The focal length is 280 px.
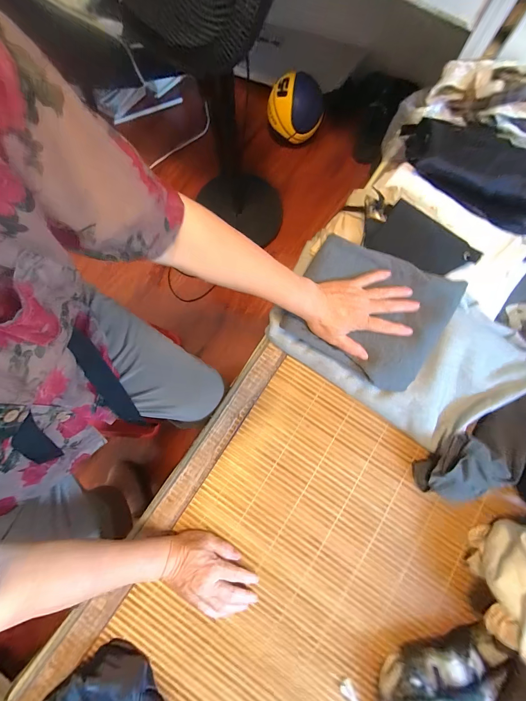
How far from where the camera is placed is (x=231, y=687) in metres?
0.43

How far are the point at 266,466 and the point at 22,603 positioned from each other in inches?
13.03

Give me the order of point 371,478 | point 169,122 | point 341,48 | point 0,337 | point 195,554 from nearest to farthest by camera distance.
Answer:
point 0,337 → point 195,554 → point 371,478 → point 341,48 → point 169,122

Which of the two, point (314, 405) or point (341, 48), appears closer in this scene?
point (314, 405)

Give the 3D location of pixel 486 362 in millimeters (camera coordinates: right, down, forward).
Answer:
(357, 19, 451)

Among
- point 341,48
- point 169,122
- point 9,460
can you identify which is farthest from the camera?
point 169,122

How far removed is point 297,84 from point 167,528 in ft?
4.82

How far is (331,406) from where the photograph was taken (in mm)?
515

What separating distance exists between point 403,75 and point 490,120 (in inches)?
33.34

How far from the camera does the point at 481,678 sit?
395 millimetres

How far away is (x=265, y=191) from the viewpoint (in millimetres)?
1212

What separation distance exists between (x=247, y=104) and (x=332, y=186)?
475 mm

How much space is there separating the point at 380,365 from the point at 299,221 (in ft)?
3.54

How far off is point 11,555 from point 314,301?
1.536 feet

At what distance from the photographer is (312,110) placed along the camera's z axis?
111.8 centimetres

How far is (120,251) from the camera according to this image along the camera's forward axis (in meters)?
0.28

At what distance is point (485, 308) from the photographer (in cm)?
49.1

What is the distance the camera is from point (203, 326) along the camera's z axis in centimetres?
100.3

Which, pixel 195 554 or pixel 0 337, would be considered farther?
pixel 195 554

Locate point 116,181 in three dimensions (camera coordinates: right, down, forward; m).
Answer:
(-0.114, -0.132, 0.220)

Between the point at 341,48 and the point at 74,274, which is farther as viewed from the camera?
the point at 341,48

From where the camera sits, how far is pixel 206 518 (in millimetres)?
476

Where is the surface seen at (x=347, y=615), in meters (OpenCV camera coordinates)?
(0.134, 0.422, 0.450)
